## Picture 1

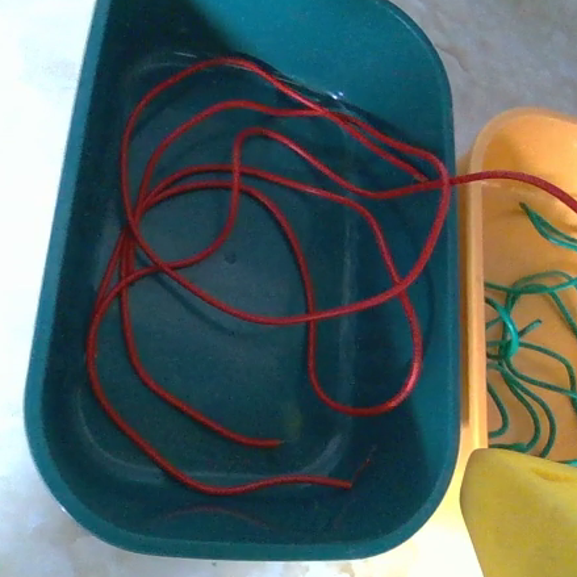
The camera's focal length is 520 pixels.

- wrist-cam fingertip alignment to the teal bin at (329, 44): Right by 6 cm and up by 7 cm
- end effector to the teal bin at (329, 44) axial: 22 cm
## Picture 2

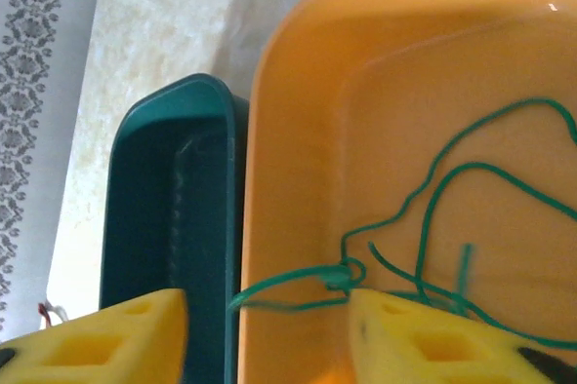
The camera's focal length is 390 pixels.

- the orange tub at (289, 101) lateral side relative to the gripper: Right
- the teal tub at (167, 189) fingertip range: 27 cm
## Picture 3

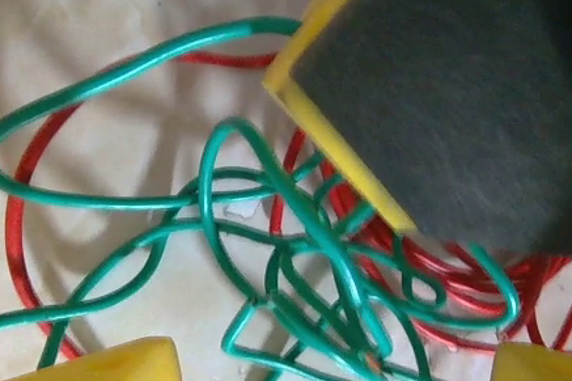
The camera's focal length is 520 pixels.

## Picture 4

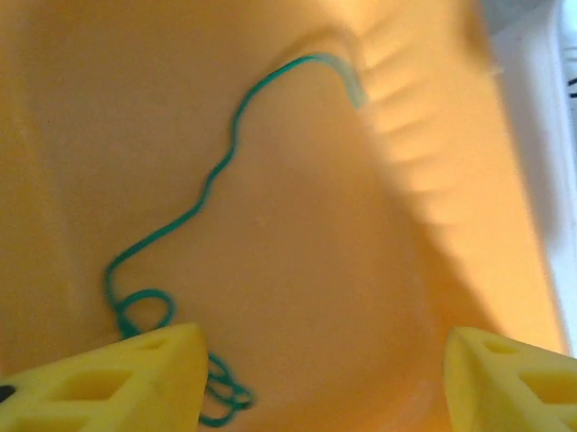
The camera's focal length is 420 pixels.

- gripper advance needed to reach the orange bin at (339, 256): 9 cm
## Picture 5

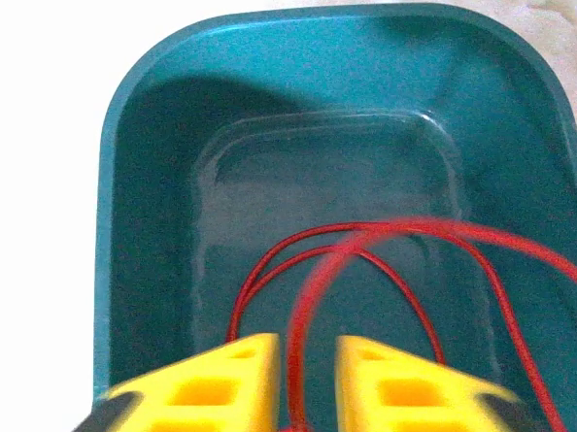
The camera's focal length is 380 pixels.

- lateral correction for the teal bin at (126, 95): Left
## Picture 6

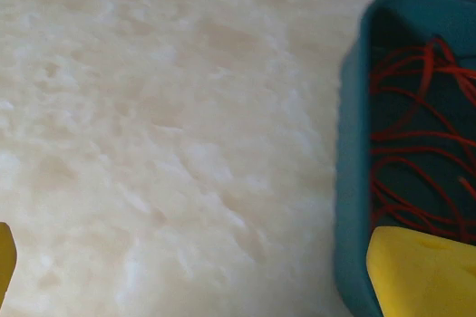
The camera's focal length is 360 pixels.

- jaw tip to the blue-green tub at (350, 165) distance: 16 cm
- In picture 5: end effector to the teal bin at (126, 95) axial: 7 cm
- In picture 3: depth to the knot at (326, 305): 13 cm
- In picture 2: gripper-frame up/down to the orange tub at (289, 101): Up by 1 cm
